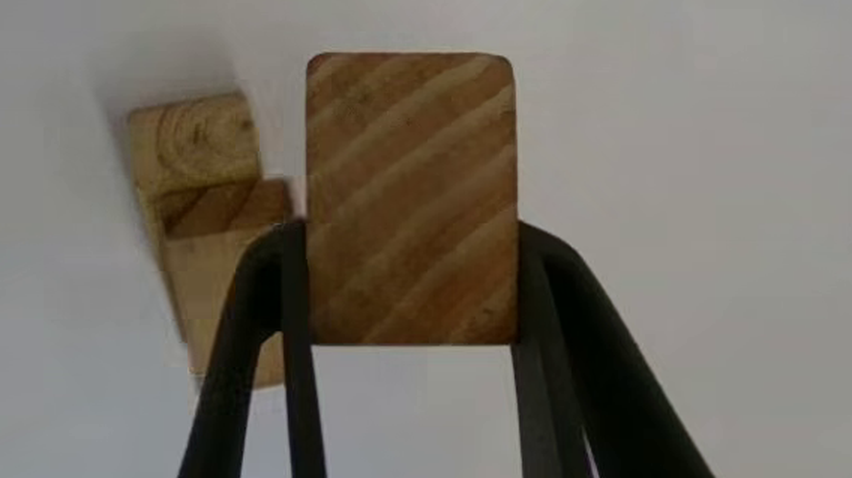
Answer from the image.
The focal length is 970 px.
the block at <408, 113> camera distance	10.9 cm.
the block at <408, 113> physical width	2.4 cm.
